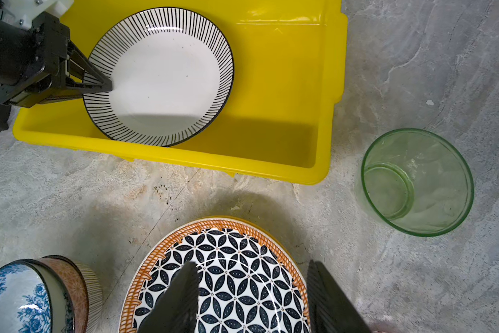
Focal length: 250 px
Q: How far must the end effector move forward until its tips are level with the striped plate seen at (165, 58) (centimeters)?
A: 32.2 centimeters
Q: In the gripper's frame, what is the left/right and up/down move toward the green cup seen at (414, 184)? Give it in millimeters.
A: right: 182 millimeters / down: 80 millimeters
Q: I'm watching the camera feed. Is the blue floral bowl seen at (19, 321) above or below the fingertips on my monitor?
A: below
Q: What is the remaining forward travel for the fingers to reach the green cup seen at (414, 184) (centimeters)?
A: 15.5 centimeters
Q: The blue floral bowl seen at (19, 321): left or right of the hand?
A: left
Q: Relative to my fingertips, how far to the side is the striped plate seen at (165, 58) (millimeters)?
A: left: 126 millimeters
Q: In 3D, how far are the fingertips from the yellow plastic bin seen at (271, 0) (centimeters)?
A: 33.4 centimeters
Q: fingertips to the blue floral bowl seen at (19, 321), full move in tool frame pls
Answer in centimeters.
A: left: 25.2 centimeters / down: 20.3 centimeters / forward: 9.5 centimeters
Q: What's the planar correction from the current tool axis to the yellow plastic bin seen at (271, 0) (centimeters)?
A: right: 3.3 centimeters / up: 8.9 centimeters
